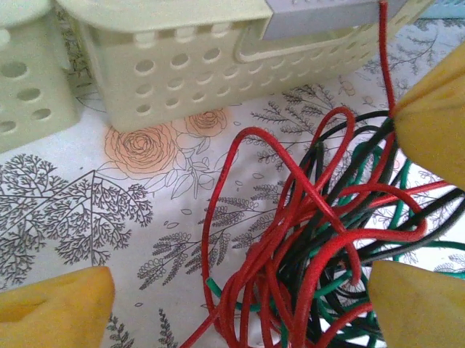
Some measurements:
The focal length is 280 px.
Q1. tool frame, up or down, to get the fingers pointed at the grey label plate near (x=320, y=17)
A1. Up.

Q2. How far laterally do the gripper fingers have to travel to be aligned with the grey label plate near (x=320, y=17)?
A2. 3.2 centimetres to the right.

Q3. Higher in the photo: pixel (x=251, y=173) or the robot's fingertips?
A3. Pixel (x=251, y=173).

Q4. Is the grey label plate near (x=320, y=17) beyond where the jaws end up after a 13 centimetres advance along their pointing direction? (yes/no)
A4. No.

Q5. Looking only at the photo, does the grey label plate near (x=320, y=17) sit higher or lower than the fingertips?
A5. Higher.

